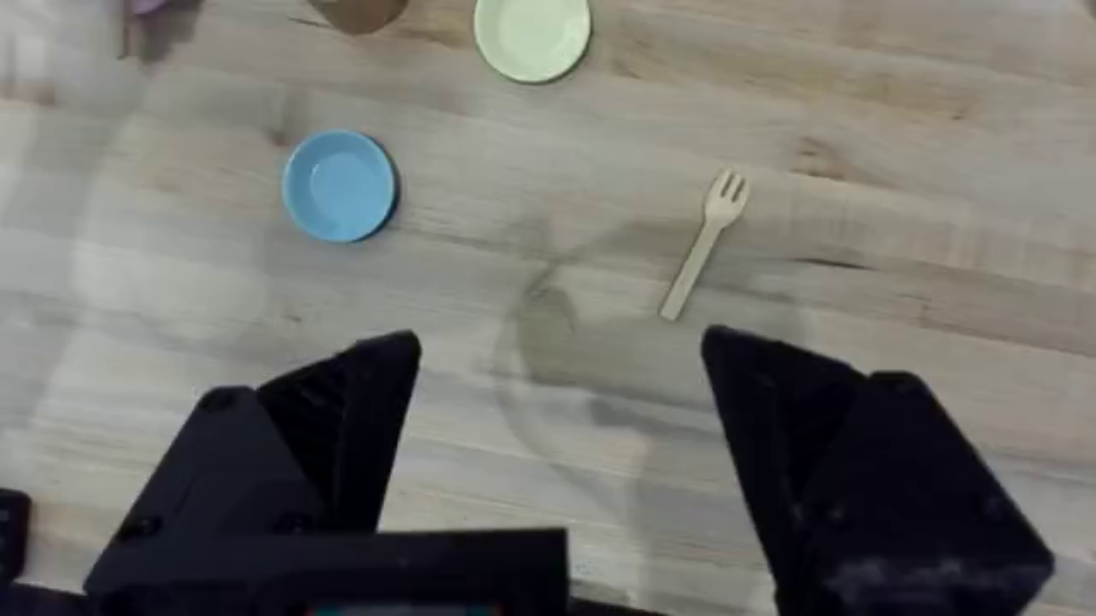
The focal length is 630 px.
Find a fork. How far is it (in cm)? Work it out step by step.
Position in the image: (702, 245)
Endpoints: (672, 320), (738, 173)
Span in the image = sqrt((738 - 672)^2 + (320 - 173)^2) = 161 px
Actual span: about 11.3 cm
Distance from the camera = focal length * actual span / span in the image = 630 * 11.3 / 161 = 44.2 cm
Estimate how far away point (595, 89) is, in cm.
43.9
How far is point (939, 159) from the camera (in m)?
0.43
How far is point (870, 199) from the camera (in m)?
0.44
